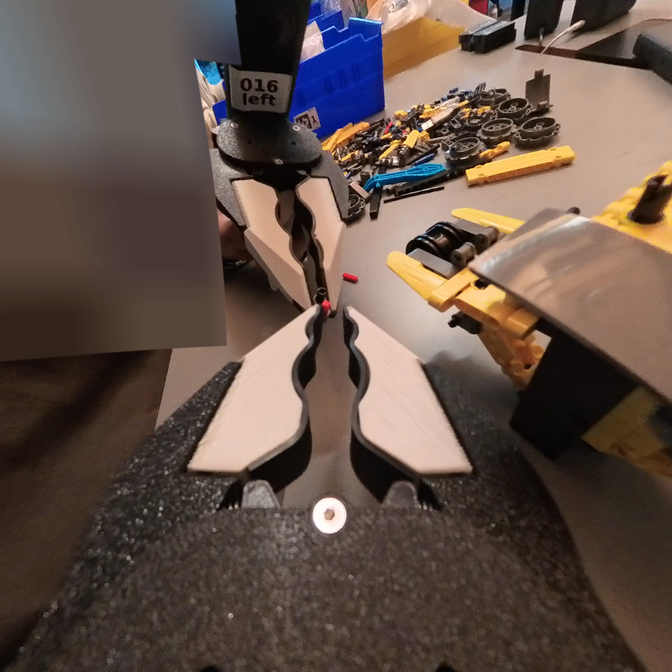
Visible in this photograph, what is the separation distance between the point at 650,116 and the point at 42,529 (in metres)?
0.59

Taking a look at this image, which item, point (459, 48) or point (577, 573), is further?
point (459, 48)

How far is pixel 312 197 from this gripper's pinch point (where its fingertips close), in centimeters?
8.8

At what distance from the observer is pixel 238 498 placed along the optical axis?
61 millimetres

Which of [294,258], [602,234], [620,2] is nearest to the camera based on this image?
[602,234]

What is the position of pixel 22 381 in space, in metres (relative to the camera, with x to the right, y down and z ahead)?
(-0.227, 0.033, 0.204)

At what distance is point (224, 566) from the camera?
0.04m

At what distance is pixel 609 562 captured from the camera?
114 mm

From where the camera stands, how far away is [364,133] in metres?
0.44

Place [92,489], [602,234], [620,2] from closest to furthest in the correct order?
1. [602,234]
2. [92,489]
3. [620,2]

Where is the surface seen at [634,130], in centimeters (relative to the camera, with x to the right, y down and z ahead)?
(27.9, -19.3, 26.4)

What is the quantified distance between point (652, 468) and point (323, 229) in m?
0.19

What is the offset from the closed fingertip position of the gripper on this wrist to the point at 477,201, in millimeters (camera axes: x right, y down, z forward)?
(138, -117, 122)

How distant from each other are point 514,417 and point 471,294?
7.2 centimetres

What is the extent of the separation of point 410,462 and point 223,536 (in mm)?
40

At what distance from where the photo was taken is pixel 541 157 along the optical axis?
0.27 metres

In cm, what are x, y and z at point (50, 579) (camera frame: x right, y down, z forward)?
(-17.0, 14.5, 16.8)

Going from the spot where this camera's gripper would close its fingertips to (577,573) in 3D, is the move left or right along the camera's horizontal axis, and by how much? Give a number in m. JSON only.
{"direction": "right", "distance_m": 0.041}

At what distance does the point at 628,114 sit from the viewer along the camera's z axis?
280 mm

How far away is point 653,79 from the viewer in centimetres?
30.1

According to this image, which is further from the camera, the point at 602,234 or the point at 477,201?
the point at 477,201

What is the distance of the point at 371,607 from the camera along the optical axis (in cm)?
4.2

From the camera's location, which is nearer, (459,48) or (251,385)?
(251,385)

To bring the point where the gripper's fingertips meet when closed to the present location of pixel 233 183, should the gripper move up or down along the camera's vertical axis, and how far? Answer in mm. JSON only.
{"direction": "up", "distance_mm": 82}

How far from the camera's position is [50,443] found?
0.20 meters

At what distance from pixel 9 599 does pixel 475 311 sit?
287mm

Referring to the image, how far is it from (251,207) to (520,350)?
178 mm
